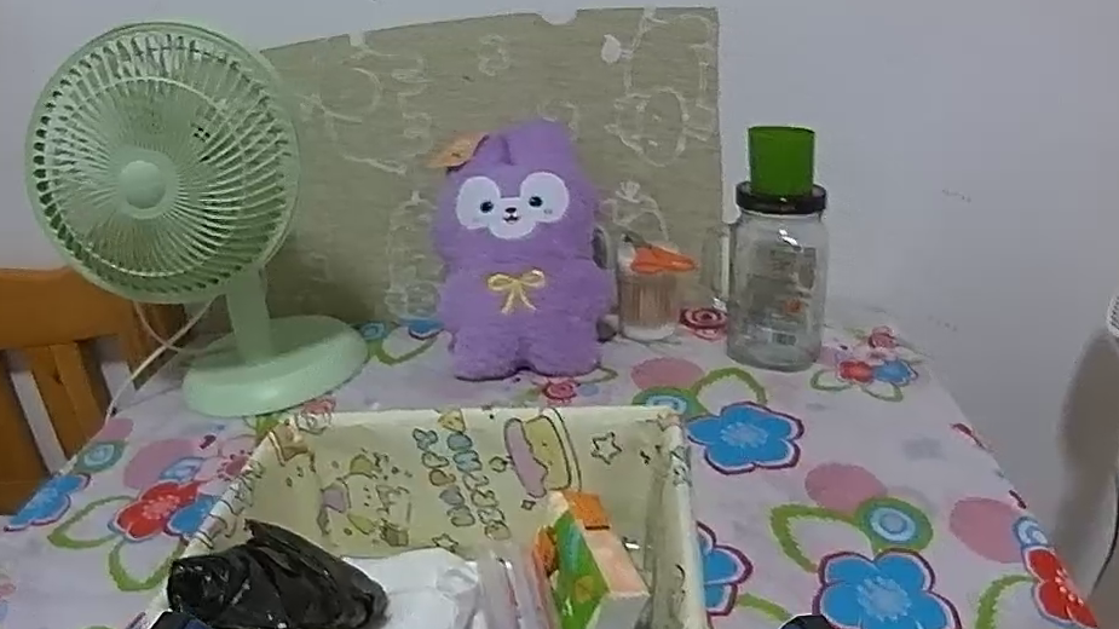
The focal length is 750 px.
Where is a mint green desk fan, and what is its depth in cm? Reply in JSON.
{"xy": [166, 184], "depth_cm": 45.8}
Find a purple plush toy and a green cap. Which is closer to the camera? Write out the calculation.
Purple plush toy: at (517, 257), depth ≈ 57.1 cm
Green cap: at (782, 161), depth ≈ 49.2 cm
Comparison: 49.2 < 57.1
Closer to the camera: green cap
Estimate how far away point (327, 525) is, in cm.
38.9
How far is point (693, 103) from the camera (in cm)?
60.4
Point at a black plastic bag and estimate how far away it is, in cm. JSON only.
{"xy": [281, 583], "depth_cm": 25.3}
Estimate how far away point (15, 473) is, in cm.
88.2
